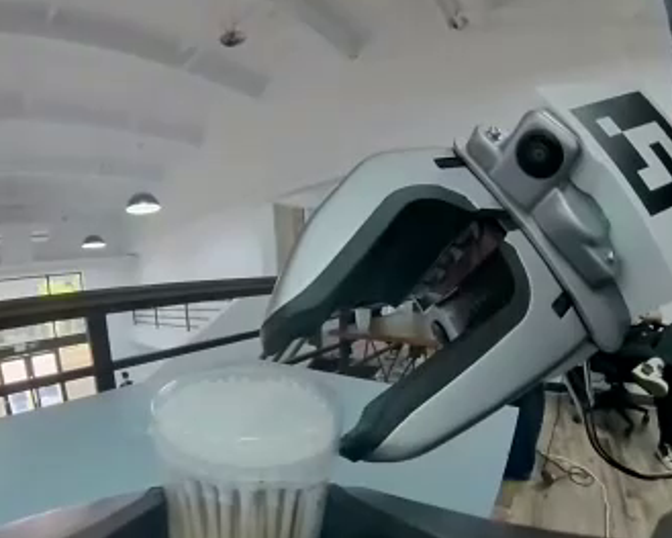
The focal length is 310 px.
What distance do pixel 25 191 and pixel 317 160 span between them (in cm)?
493.8

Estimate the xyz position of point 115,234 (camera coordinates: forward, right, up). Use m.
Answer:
(5.459, -4.505, 0.930)

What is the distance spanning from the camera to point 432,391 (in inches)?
3.50

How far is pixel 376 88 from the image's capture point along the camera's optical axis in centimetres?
355.5

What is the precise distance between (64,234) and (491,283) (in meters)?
7.046

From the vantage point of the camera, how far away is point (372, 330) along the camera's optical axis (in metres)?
1.582

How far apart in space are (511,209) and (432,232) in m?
0.037

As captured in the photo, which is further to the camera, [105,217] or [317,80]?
[105,217]

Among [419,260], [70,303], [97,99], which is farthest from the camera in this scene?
[97,99]

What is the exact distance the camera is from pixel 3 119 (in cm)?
247.3

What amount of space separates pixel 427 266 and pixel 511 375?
0.077 metres

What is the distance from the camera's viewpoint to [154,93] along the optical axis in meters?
3.506

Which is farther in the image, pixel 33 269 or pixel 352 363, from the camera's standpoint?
pixel 33 269

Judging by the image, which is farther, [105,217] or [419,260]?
[105,217]

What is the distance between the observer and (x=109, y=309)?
2.389ft

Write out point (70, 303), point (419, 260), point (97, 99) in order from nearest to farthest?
point (419, 260)
point (70, 303)
point (97, 99)

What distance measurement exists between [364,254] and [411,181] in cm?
4.3

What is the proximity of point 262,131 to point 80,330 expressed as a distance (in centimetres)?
500.2

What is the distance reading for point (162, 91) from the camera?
3547 millimetres

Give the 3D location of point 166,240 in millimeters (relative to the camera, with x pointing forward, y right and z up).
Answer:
(5371, -3175, 661)

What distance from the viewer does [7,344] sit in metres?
3.518

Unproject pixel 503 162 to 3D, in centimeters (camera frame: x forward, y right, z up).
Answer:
(14.5, 7.8, 5.0)

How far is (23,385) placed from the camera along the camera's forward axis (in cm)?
50.1
